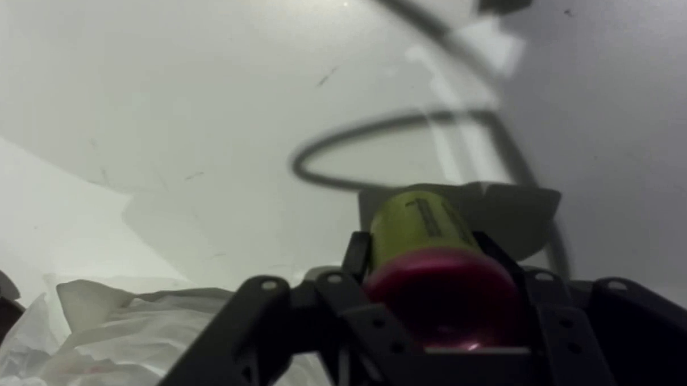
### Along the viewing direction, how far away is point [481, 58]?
5.7in

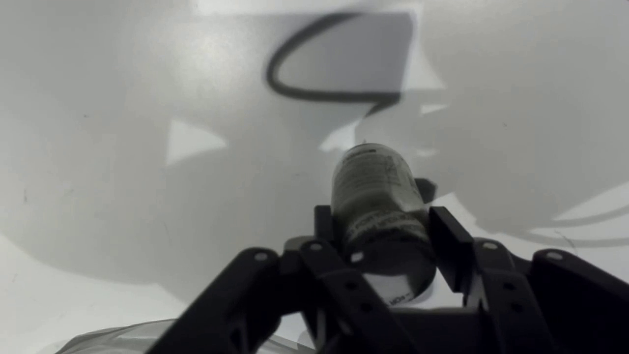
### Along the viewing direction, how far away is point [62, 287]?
11.0in

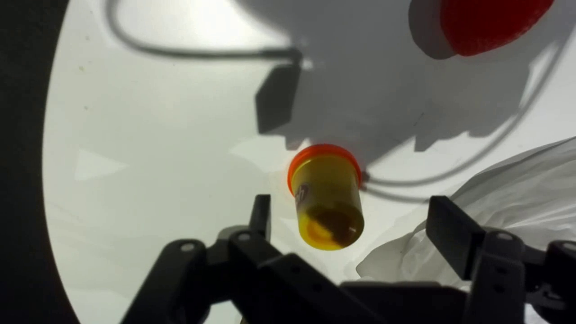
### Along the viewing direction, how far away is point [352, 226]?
7.0in

